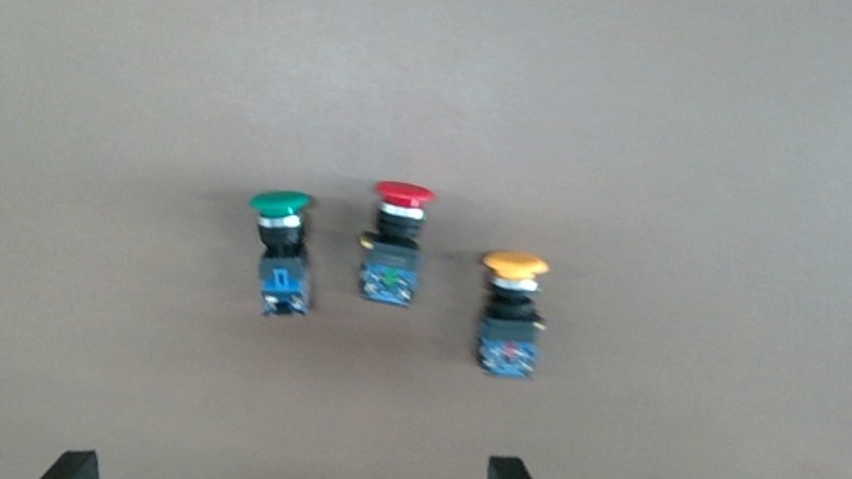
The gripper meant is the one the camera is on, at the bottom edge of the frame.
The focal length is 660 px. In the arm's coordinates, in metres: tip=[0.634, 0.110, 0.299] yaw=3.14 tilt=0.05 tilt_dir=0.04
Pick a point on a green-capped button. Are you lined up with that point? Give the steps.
Green-capped button: at (272, 204)
Spot straight below the gripper: (343, 265)
Error right in the picture ≈ -0.044 m
Error up in the picture ≈ 0.046 m
Picture right, in the arm's axes = (cos(yaw), sin(yaw)) = (cos(3.14), sin(3.14)) = (-1.000, 0.002)
Picture up, in the arm's axes = (-sin(yaw), cos(yaw)) = (-0.002, -1.000)
Move = error right × picture right + error up × picture up = -0.044 × (-1.000, 0.002) + 0.046 × (-0.002, -1.000) = (0.044, -0.046) m
New position = tip + move = (0.634, 0.110) + (0.044, -0.046) = (0.678, 0.064) m
Length of the move = √(0.044² + (-0.046)²) = 0.064 m
Lined up (within 0.02 m)? 0.064 ≥ 0.02, so no
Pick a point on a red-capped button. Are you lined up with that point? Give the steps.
Red-capped button: at (397, 194)
Spot straight below the gripper: (343, 265)
Error right in the picture ≈ 0.036 m
Error up in the picture ≈ 0.051 m
Picture right, in the arm's axes = (cos(yaw), sin(yaw)) = (cos(3.14), sin(3.14)) = (-1.000, 0.002)
Picture up, in the arm's axes = (-sin(yaw), cos(yaw)) = (-0.002, -1.000)
Move = error right × picture right + error up × picture up = 0.036 × (-1.000, 0.002) + 0.051 × (-0.002, -1.000) = (-0.036, -0.051) m
New position = tip + move = (0.634, 0.110) + (-0.036, -0.051) = (0.598, 0.059) m
Length of the move = √((-0.036)² + (-0.051)²) = 0.062 m
Lined up (within 0.02 m)? 0.062 ≥ 0.02, so no
